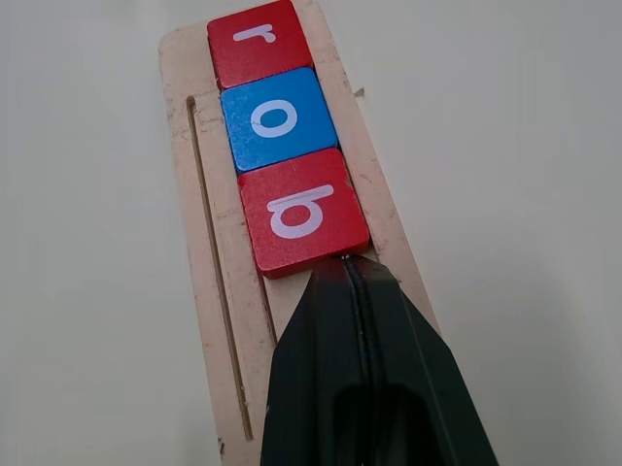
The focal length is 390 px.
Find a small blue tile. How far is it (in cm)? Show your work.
Position in the image: (293, 126)
Opposite edges: (229, 132), (325, 104)
Size in the image = sqrt((325 - 229)**2 + (132 - 104)**2) = 100 px
Real size ~ 3.1 cm
Distance from the camera = focal length * real size / size in the image = 390 * 3.1 / 100 = 12.1 cm
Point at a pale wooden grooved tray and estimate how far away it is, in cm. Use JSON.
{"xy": [245, 310], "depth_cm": 9.8}
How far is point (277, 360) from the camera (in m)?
0.07
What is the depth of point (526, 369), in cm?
10.6
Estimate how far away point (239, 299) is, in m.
0.10
